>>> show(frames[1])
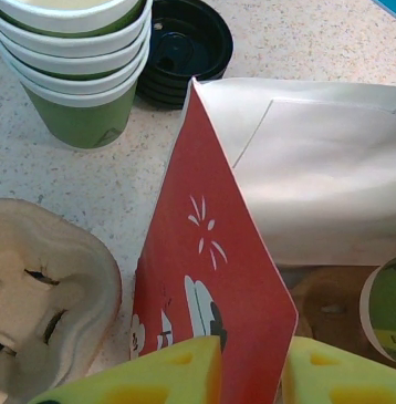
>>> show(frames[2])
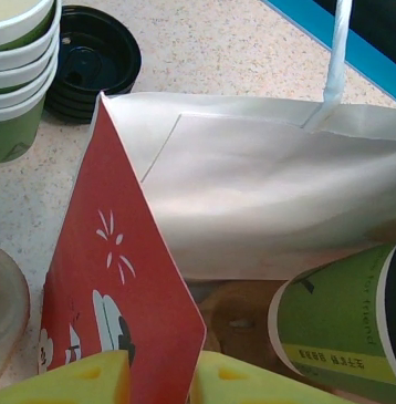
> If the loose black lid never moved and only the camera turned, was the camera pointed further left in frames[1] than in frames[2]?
Yes
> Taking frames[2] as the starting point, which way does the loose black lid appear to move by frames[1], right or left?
Right
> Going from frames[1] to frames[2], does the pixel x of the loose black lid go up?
No
